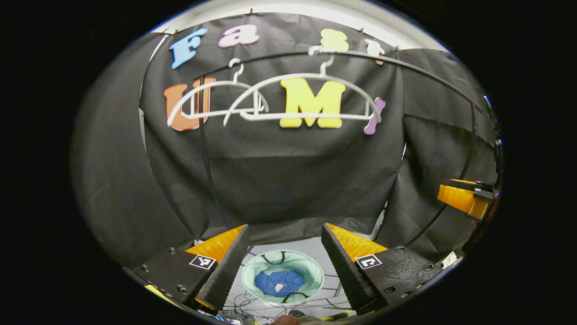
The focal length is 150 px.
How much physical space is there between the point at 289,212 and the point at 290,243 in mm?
350

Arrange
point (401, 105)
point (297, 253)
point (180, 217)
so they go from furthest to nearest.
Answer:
point (180, 217)
point (401, 105)
point (297, 253)

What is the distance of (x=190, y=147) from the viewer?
60.6cm

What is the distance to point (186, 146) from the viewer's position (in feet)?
1.971

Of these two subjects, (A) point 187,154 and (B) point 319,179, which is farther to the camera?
(B) point 319,179

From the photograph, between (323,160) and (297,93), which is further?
(323,160)

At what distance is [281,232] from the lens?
1.025m

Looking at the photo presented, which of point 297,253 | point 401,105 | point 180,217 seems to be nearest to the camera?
point 297,253

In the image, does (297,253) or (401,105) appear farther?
(401,105)

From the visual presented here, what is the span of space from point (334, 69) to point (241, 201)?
3.343ft

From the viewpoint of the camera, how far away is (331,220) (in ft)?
3.448

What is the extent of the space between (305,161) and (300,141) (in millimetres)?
128

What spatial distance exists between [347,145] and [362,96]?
334 mm

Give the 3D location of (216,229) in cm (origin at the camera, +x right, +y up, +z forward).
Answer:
(-59.6, -59.8, 96.7)

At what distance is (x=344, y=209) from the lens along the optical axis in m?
1.016

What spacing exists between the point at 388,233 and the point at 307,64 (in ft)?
4.384

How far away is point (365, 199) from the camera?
0.937 metres

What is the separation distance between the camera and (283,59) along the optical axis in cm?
51.2

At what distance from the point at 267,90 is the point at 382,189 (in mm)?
1013

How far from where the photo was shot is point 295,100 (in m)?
0.612

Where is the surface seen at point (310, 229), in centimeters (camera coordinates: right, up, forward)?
(17.2, -57.4, 103.4)

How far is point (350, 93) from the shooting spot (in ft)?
2.051

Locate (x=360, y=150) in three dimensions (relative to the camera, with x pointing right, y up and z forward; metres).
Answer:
(0.433, 0.100, 0.786)
